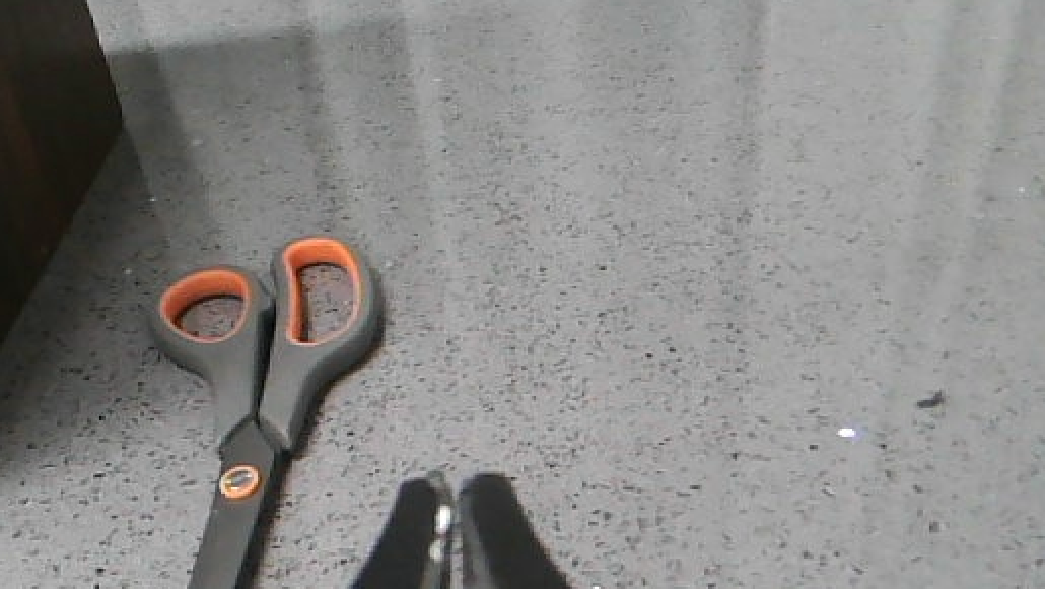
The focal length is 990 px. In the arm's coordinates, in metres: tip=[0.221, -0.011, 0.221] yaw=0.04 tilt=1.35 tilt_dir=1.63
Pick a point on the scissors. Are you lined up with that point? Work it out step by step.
Scissors: at (268, 384)
Going straight down, the gripper lands: below the image
Gap right in the image ≈ -0.065 m
Gap up in the image ≈ 0.152 m
Image right, in the arm's axes = (cos(yaw), sin(yaw)) = (cos(0.04), sin(0.04)) = (0.999, 0.040)
Image up, in the arm's axes = (-sin(yaw), cos(yaw)) = (-0.040, 0.999)
Move = gap right * image right + gap up * image up = -0.065 * (0.999, 0.040) + 0.152 * (-0.040, 0.999) = (-0.071, 0.149) m
Goal = tip + move = (0.221, -0.011) + (-0.071, 0.149) = (0.150, 0.138) m
Length of the move = sqrt((-0.071)^2 + 0.149^2) = 0.165 m
Lined up (within 0.02 m)? 0.165 >= 0.02, so no
